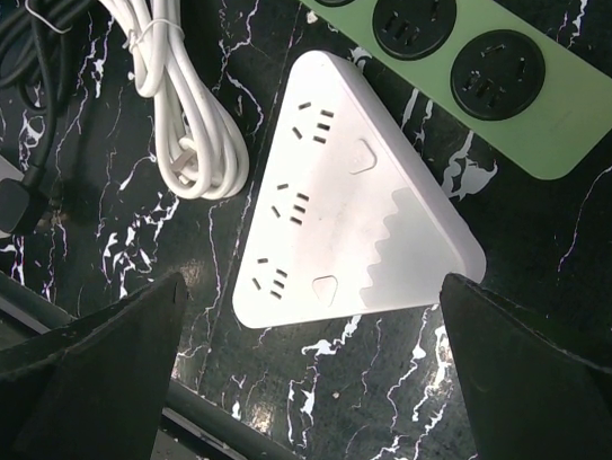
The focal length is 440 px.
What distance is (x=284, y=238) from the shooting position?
0.746 feet

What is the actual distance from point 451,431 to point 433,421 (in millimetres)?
10

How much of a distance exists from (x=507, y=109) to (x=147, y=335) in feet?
0.523

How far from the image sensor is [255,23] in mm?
256

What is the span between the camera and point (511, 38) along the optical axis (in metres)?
0.174

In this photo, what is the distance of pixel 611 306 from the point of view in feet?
0.649

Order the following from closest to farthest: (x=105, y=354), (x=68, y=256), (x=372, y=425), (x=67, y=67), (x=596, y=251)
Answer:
(x=105, y=354) < (x=596, y=251) < (x=372, y=425) < (x=67, y=67) < (x=68, y=256)

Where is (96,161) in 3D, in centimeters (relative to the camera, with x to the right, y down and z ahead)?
(-15.4, -5.0, 32.6)

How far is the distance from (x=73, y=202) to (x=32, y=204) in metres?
0.029

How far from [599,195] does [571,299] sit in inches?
1.97

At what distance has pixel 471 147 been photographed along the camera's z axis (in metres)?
0.215

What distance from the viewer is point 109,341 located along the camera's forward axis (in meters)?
0.096

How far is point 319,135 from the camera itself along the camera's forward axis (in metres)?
0.211

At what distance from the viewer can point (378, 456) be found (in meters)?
0.259

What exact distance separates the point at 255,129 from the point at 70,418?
0.680 ft

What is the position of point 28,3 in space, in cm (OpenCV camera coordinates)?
(-17.9, -14.6, 28.4)

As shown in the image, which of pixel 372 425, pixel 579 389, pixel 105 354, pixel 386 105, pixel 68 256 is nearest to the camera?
pixel 579 389

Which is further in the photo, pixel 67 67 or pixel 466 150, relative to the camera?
pixel 67 67

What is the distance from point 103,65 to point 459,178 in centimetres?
25.4

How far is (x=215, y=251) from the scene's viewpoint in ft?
0.951

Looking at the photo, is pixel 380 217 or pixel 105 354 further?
pixel 380 217

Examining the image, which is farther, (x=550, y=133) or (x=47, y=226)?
(x=47, y=226)

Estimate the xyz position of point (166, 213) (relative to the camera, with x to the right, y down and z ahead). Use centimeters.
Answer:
(-9.5, -1.1, 30.3)
